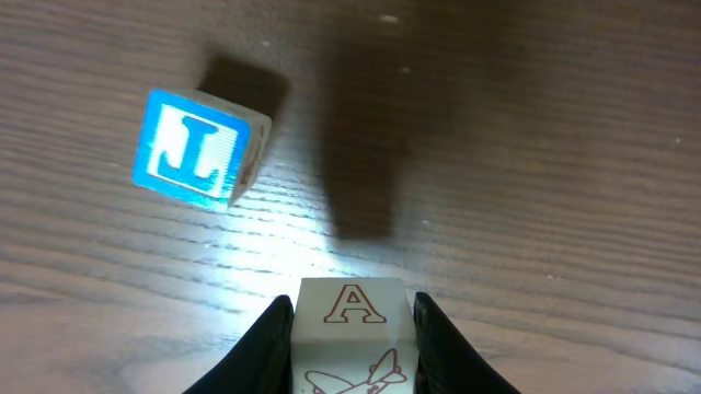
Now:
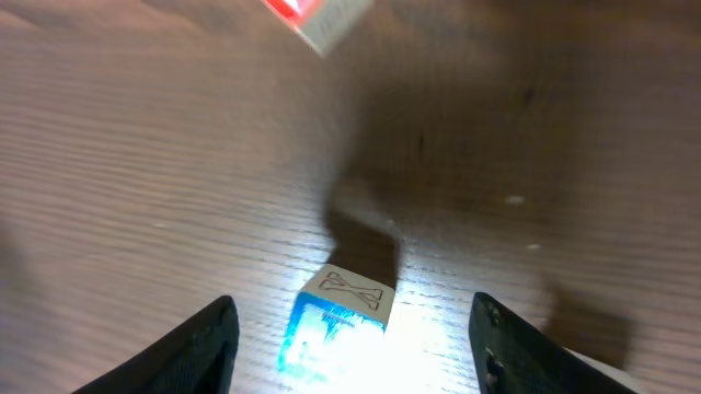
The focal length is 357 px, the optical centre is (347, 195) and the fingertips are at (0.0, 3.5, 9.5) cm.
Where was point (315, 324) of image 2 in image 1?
[175, 126]
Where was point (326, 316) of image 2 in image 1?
[187, 117]
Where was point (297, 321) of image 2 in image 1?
[156, 121]
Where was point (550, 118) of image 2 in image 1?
out of view
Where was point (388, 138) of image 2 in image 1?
out of view
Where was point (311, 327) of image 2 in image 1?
[171, 131]
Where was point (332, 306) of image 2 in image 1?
[192, 104]
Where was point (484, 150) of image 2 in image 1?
out of view
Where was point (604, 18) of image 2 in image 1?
out of view
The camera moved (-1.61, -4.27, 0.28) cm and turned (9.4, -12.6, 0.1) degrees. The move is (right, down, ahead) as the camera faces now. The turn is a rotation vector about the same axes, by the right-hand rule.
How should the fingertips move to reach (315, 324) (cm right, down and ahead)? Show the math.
Match in image 1: (175, 126)
Lens distortion: small
Without the rotation = (175, 126) rotated by (-9.4, 12.6, -0.1) degrees = (266, 189)
Disparity in y = 189 − 324 = -135 px
Pixels from centre = 189 − 195 = -6 px
Depth = (focal length × move down − pixels from centre × move ahead) / disparity = (357 × (-4.27) − (-6) × 0.28) / (-135) = (-1524.39 − (-1.68)) / (-135) = -1522.71 / (-135) = 11.3 cm
Right of the camera = (x − centre x) × depth / focal length = (315 − 347) × 11.3 / 357 = -1.0 cm
Down from the camera = (y − centre y) × depth / focal length = (324 − 195) × 11.3 / 357 = 4.1 cm
Offset = (right, down, depth) − fingertips = (-1.0, 4.1, 11.3) − (0.0, 3.5, 9.5) = (-1.0, 0.6, 1.8) cm
Is that point where the fingertips would close? maybe
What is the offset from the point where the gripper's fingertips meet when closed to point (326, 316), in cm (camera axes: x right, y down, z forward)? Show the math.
Match in image 1: (187, 117)
Lens distortion: small
Without the rotation = (187, 117) rotated by (-9.4, 12.6, -0.1) degrees = (276, 180)
Disparity in y = 180 − 316 = -136 px
Pixels from centre = 180 − 195 = -15 px
Depth = (focal length × move down − pixels from centre × move ahead) / disparity = (357 × (-4.27) − (-15) × 0.28) / (-136) = (-1524.39 − (-4.2)) / (-136) = -1520.19 / (-136) = 11.2 cm
Right of the camera = (x − centre x) × depth / focal length = (326 − 347) × 11.2 / 357 = -0.7 cm
Down from the camera = (y − centre y) × depth / focal length = (316 − 195) × 11.2 / 357 = 3.8 cm
Offset = (right, down, depth) − fingertips = (-0.7, 3.8, 11.2) − (0.0, 3.5, 9.5) = (-0.7, 0.3, 1.7) cm
Is that point where the fingertips would close? maybe
